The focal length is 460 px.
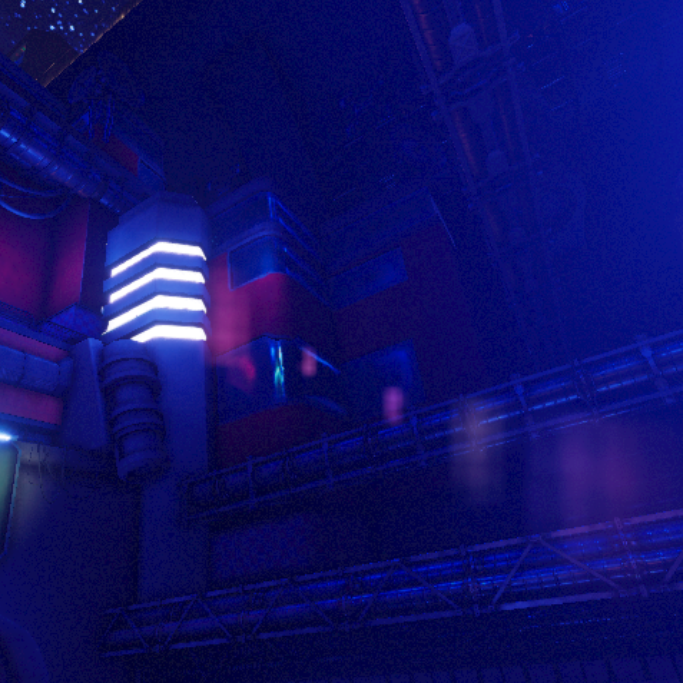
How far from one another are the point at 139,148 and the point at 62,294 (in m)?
21.0

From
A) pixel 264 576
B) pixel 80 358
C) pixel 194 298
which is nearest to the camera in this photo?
pixel 264 576

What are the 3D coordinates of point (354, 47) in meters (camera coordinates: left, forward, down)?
(-1.68, 61.41, -36.68)

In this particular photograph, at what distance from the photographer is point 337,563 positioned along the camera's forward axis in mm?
24756

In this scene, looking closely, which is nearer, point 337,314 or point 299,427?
point 299,427

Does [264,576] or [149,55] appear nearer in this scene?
[264,576]

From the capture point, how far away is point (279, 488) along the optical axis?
26.5m

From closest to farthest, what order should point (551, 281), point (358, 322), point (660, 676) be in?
point (660, 676), point (551, 281), point (358, 322)

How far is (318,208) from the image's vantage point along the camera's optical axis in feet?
194

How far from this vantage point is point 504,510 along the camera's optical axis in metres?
26.7

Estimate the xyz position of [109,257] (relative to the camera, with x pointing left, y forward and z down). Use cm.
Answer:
(1913, 3877, -678)

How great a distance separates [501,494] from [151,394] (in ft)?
72.0

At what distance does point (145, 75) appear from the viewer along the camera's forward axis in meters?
61.4

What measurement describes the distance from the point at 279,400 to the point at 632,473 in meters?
26.8

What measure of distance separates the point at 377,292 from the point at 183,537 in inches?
908

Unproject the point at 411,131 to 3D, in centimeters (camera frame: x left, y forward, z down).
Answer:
(-642, 4351, -1889)

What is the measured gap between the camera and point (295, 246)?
37407 millimetres

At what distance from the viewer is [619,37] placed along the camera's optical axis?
165ft

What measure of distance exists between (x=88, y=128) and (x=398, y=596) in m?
50.6

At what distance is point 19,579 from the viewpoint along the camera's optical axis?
790 inches

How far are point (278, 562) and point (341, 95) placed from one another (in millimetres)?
62464

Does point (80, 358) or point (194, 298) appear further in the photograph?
point (194, 298)

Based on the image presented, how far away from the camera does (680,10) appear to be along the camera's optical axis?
48.3 metres
